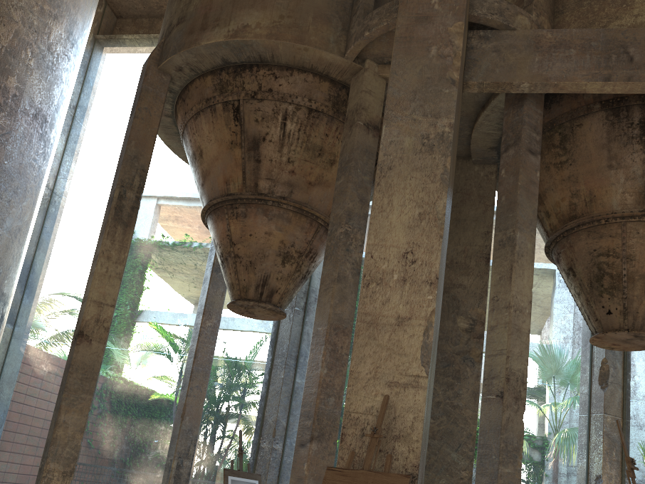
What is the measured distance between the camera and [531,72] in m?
6.72

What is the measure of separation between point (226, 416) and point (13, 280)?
3096 centimetres

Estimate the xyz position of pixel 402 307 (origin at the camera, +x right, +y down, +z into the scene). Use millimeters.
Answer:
(646, 529, 5013)

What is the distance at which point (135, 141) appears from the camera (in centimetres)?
807

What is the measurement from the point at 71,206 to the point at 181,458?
1834 cm

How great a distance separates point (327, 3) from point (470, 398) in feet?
17.1

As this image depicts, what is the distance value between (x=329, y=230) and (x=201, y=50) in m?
2.80

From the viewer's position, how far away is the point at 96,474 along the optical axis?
34.5 metres

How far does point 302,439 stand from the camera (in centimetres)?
623

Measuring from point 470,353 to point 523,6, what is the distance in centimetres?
435

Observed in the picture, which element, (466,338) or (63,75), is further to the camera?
(63,75)

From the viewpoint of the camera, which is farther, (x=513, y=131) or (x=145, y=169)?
(x=145, y=169)

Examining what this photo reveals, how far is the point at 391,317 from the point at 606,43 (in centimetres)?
389

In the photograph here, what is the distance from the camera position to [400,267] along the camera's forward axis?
5.16 metres

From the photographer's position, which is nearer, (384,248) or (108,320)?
(384,248)

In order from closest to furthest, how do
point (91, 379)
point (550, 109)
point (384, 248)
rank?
point (384, 248), point (91, 379), point (550, 109)

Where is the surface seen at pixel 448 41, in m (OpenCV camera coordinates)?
(1.15, -1.80, 6.00)

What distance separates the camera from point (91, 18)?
12.1 metres

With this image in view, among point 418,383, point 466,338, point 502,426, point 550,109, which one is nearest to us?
point 418,383

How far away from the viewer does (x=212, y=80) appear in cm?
838

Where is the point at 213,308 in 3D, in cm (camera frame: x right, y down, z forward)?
(-179, 109, 1025)

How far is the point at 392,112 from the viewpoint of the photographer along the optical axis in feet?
19.0

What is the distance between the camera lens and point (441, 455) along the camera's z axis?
7974mm
